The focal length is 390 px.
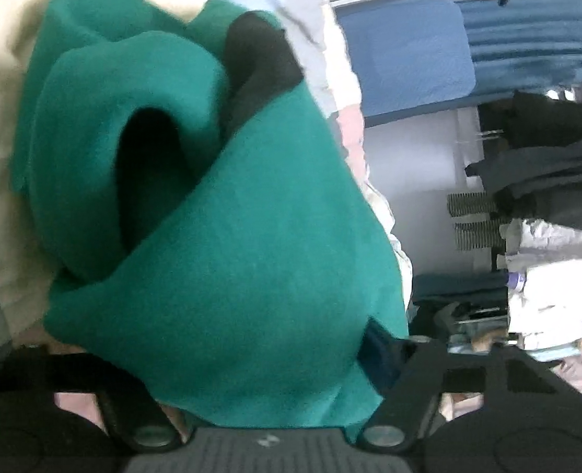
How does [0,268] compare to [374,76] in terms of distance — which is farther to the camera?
[374,76]

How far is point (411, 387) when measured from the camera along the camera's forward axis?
0.08 m

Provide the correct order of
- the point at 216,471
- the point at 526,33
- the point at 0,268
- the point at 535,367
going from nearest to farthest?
the point at 216,471, the point at 535,367, the point at 0,268, the point at 526,33

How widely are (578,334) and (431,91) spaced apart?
3.680 ft

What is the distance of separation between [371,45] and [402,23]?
5.30 inches

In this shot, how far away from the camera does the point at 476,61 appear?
70.00 inches

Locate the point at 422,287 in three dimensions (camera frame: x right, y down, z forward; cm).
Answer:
(86.1, 33.4, 243.6)

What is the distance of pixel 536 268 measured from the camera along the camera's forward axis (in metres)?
1.26

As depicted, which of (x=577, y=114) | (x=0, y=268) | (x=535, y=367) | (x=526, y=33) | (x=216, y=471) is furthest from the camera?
(x=526, y=33)

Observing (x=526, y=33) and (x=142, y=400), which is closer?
(x=142, y=400)

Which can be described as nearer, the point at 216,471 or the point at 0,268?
the point at 216,471

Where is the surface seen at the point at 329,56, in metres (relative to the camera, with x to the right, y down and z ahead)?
(0.058, -0.258, 0.518)

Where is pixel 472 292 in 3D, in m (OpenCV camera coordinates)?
(1.133, 0.353, 2.234)

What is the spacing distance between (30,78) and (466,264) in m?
2.60

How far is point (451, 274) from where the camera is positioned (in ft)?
7.95

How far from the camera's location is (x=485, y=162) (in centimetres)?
130.8

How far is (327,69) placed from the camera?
50.0cm

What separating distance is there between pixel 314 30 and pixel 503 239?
164.0 centimetres

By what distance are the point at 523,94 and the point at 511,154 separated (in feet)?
1.79

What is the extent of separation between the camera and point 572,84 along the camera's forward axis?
5.030 ft

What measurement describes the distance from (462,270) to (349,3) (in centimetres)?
188.5

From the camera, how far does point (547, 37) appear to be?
5.215ft

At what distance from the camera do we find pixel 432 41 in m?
1.13
